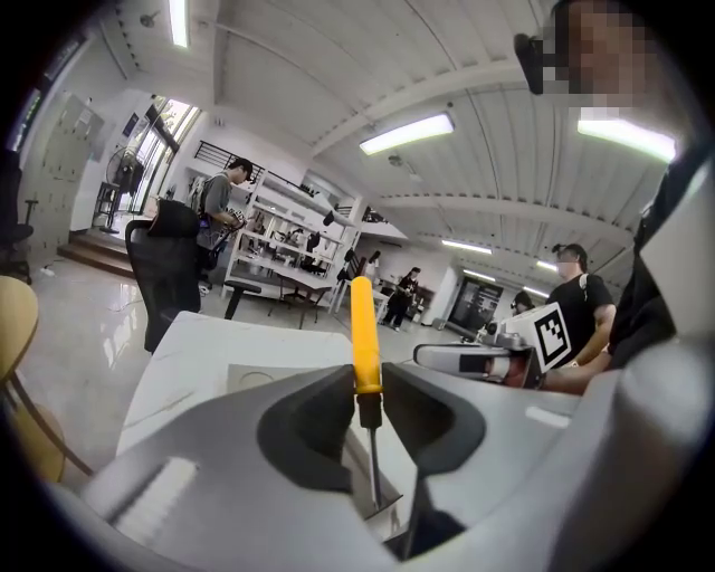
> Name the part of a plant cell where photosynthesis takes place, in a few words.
The chloroplast
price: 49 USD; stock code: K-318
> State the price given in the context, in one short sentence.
The price is 49 USD.
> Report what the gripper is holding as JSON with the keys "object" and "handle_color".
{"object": "screwdriver", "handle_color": "yellow-orange"}
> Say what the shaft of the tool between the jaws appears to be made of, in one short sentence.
The shaft appears to be made of metal.
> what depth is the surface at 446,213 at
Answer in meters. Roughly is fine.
Approximately 3.2 meters.
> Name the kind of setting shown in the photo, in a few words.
An indoor workshop or lab
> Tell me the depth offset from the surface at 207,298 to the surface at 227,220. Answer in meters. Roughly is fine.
About -0.5 meters.
